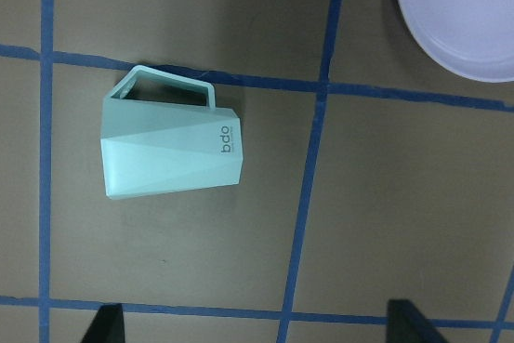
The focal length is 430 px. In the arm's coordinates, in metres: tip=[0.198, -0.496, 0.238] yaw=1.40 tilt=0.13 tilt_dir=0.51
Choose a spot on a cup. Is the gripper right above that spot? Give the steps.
Cup: at (171, 151)
Spot straight below the gripper: (216, 180)
Gap right in the image ≈ -0.034 m
Gap up in the image ≈ 0.026 m
Image right, in the arm's axes = (cos(yaw), sin(yaw)) = (cos(1.40), sin(1.40)) = (0.170, 0.985)
Image up, in the arm's axes = (-sin(yaw), cos(yaw)) = (-0.985, 0.170)
Move = gap right · image right + gap up · image up = -0.034 · (0.170, 0.985) + 0.026 · (-0.985, 0.170) = (-0.031, -0.029) m
Target = tip + move = (0.198, -0.496) + (-0.031, -0.029) = (0.167, -0.525) m
Distance to move = √((-0.031)² + (-0.029)²) = 0.042 m
Lined up (within 0.02 m)? 0.042 ≥ 0.02, so no
